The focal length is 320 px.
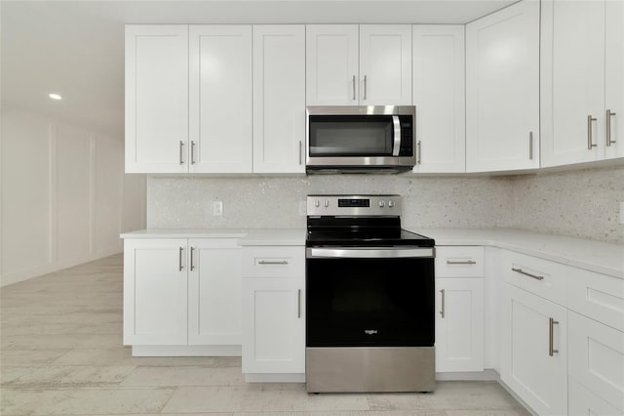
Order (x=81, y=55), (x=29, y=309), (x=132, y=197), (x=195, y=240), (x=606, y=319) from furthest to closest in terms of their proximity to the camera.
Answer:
(x=132, y=197) → (x=29, y=309) → (x=81, y=55) → (x=195, y=240) → (x=606, y=319)

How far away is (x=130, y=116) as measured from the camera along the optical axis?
231 cm

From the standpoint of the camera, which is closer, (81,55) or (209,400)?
(209,400)

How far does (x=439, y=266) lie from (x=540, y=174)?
1.19m

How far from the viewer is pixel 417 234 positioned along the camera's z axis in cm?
212

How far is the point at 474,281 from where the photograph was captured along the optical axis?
6.40ft

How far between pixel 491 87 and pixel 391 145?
778mm

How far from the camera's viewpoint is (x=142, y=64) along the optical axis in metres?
2.30

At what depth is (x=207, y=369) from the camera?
2193 millimetres

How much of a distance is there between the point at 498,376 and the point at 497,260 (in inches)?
28.6

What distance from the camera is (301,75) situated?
2293 mm

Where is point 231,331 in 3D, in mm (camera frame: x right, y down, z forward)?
(-579, 887, 2307)

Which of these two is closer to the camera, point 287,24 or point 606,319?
point 606,319

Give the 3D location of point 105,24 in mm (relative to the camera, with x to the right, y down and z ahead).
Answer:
(-1481, -1313, 2303)

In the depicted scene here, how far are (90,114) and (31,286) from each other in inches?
98.4

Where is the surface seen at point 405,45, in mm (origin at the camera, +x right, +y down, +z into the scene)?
(666, -1161, 2293)

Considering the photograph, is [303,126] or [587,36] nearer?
[587,36]

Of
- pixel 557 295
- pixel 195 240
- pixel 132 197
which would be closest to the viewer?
pixel 557 295

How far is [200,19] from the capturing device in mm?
2246

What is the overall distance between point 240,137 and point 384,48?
121cm

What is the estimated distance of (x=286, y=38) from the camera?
229 centimetres

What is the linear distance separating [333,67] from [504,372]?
221cm

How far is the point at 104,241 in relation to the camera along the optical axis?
6.23 metres
